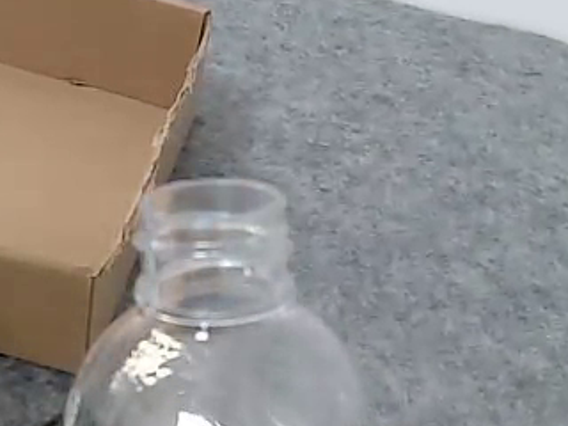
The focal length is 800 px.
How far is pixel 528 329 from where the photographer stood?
318mm

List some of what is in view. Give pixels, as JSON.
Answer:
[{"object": "uncapped bottle", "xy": [213, 313]}]

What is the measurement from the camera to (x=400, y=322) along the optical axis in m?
0.31

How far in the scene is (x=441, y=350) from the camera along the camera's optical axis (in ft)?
0.99

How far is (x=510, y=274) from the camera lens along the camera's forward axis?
0.34 metres

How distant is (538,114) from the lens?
0.42m

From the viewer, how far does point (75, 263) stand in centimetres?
23.3

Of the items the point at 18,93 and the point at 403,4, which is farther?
the point at 403,4

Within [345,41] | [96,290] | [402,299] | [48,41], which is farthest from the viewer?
[345,41]

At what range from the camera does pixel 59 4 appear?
352 mm

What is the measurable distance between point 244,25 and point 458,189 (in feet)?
0.49

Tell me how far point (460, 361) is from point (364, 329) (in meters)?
0.04

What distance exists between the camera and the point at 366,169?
36.8 centimetres

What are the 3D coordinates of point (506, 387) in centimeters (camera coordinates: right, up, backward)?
(8.1, -6.4, -29.5)

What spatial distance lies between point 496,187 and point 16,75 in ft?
0.74

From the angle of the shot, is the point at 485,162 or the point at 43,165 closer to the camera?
the point at 43,165

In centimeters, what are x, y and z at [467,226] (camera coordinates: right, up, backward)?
(7.9, -0.6, -35.3)

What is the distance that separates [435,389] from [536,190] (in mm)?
133
